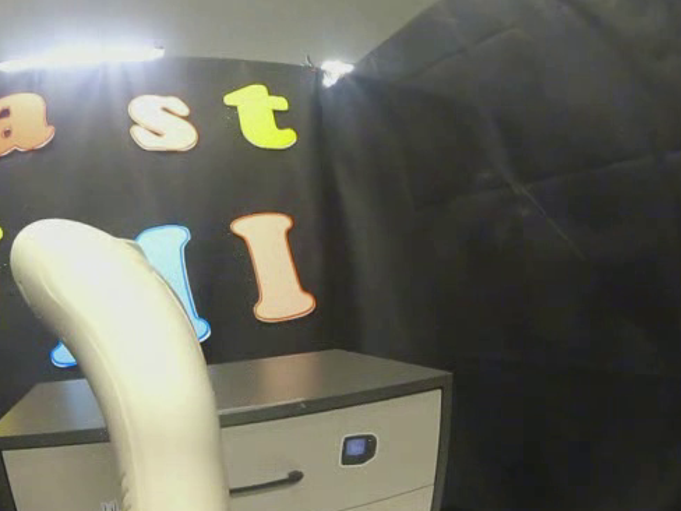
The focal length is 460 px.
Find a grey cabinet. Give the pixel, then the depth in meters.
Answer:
(304, 467), 0.440 meters

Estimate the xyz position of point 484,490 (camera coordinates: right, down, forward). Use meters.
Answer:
(0.343, 0.512, 0.808)

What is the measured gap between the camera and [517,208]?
831 millimetres

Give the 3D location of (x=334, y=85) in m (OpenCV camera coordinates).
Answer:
(0.024, -0.601, 1.339)

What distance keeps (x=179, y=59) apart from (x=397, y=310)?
103.4 centimetres

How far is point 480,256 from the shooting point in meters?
0.906

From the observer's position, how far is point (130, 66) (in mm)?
1161

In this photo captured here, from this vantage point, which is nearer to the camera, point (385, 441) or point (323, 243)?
point (385, 441)

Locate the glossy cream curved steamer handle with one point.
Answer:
(144,425)

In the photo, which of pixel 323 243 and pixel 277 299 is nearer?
pixel 277 299

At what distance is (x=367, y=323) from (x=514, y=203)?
0.496 metres

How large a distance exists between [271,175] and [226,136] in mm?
172

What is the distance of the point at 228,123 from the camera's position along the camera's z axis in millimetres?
1197

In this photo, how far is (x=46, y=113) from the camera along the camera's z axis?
991mm

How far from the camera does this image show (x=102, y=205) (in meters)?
0.959

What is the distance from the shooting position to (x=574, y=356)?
2.362ft

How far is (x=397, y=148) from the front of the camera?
1110 mm

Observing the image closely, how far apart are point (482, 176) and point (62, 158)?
3.122ft

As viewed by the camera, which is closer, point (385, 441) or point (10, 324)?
point (385, 441)
